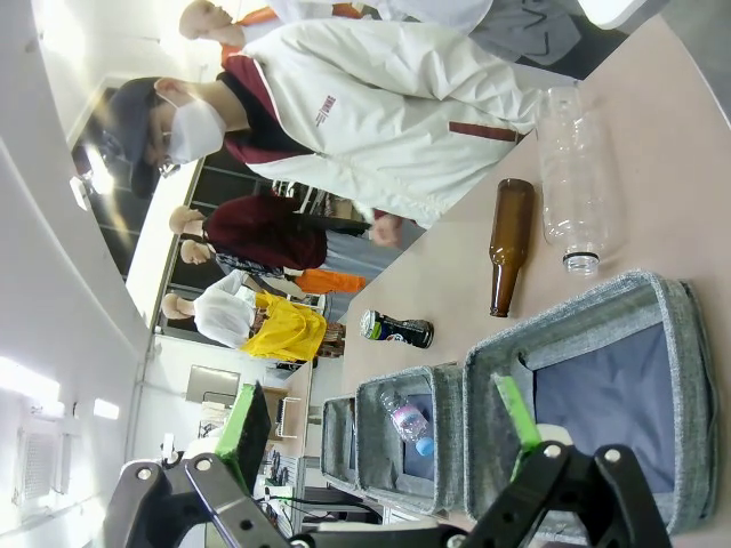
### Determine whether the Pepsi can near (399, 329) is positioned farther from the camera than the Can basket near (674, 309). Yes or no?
Yes.

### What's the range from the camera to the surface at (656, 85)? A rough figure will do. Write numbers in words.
Thirty-five centimetres.

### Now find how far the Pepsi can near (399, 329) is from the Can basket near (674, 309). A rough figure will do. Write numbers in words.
Fifty-four centimetres.

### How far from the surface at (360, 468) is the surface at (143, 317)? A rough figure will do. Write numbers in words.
Five hundred twenty-three centimetres.

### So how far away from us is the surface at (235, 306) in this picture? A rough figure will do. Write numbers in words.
Two hundred fifty centimetres.

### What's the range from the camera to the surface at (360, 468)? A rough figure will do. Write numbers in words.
Seventy-five centimetres.

